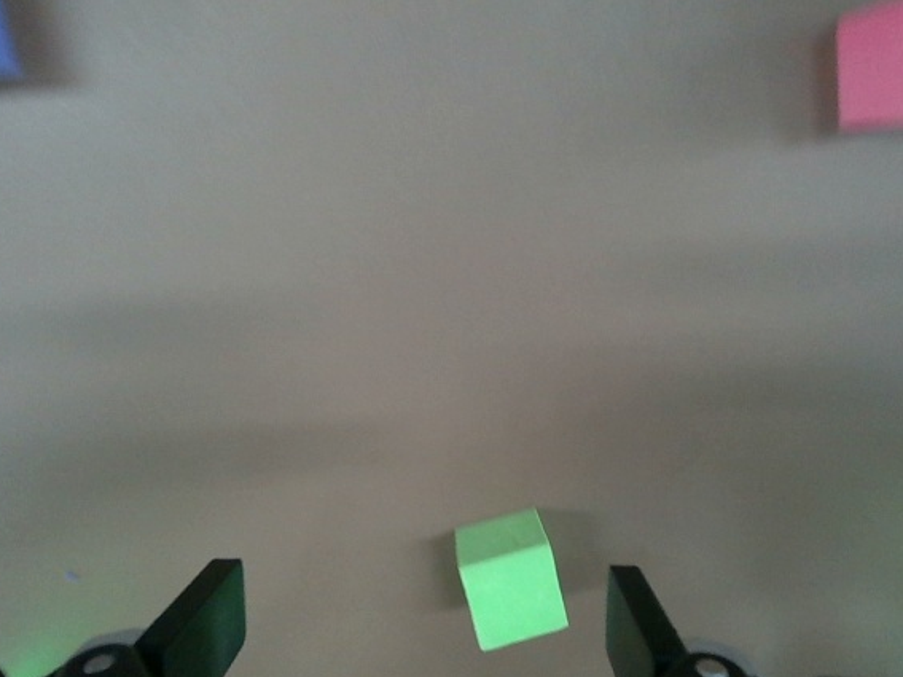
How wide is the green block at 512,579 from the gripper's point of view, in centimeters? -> 6.1 centimeters
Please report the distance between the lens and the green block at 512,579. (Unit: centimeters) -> 39.0 centimeters
